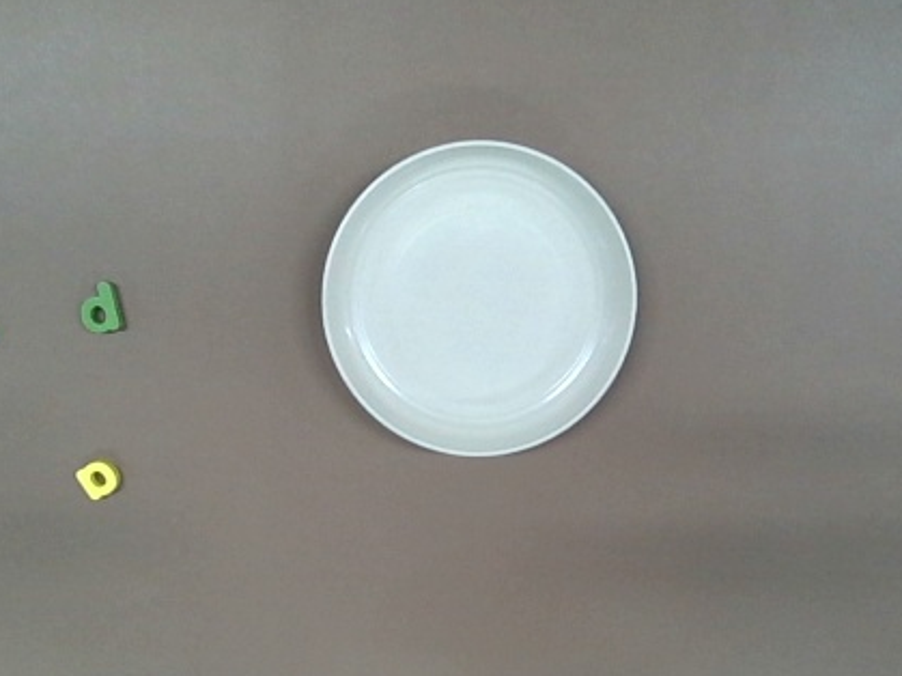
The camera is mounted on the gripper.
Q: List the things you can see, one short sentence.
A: A white plate, a green letter piece and a yellow letter piece.
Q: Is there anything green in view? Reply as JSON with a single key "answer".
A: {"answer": "yes"}
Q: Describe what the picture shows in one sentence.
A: An overhead view of an empty round white plate on a plain brownish-grey surface, with a small green letter and a small yellow letter off to its left.
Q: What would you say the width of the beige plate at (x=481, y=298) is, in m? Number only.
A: 0.20
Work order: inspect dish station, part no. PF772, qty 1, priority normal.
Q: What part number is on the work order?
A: PF772
